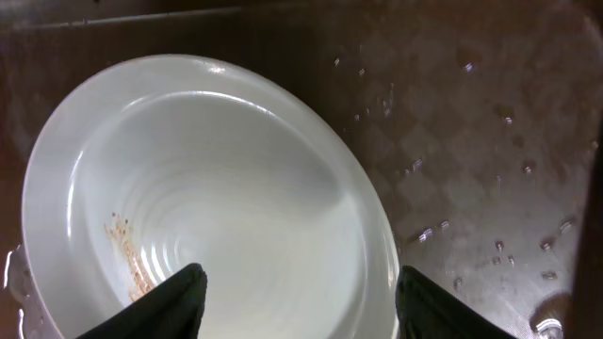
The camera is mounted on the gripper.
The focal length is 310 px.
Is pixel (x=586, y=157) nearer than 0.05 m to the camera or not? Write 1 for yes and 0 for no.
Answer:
0
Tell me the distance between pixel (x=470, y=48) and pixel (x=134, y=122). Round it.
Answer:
It comes to 0.15 m.
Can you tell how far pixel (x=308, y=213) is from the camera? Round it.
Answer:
The depth is 0.14 m.
